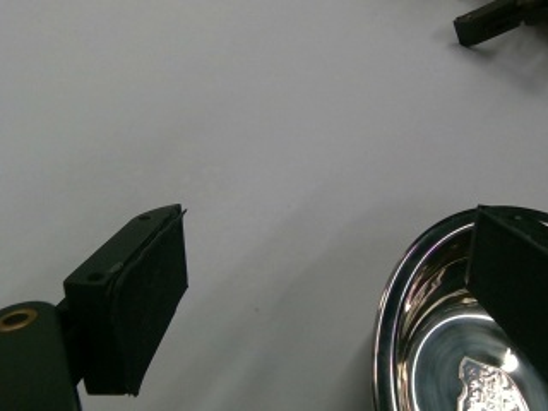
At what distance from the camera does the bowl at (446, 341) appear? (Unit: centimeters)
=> Looking through the camera, the bowl at (446, 341) is about 15.1 centimeters away.
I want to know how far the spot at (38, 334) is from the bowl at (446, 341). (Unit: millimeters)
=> As the crow flies, the spot at (38, 334) to the bowl at (446, 341) is 146 millimeters.
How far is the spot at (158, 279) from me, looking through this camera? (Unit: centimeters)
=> Looking through the camera, the spot at (158, 279) is about 8.3 centimeters away.
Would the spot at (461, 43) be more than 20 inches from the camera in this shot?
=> no
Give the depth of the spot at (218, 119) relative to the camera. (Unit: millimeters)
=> The distance between the lens and the spot at (218, 119) is 208 millimeters.
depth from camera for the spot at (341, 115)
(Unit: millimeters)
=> From the viewpoint of this photo, the spot at (341, 115) is 222 millimeters away.
